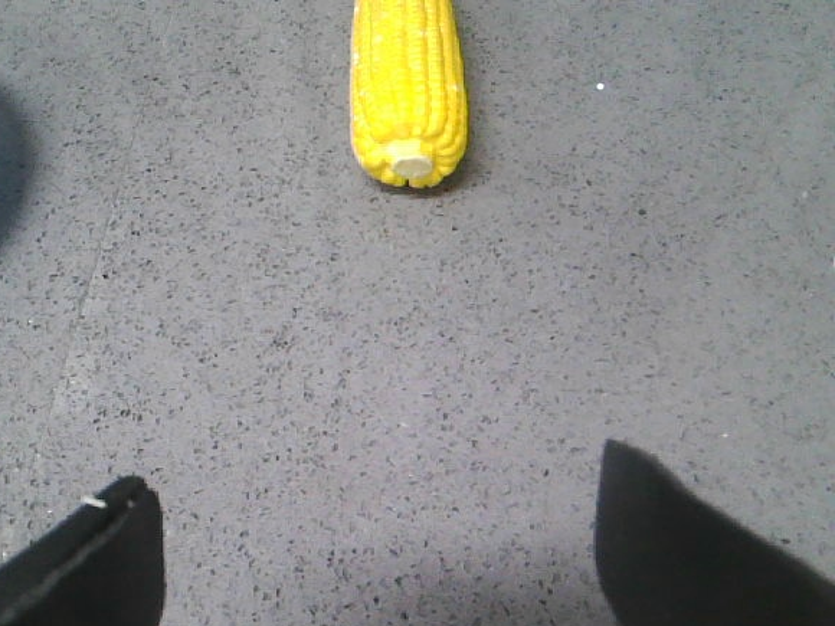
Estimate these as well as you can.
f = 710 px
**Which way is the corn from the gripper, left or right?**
Right!

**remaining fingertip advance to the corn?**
Roughly 224 mm.

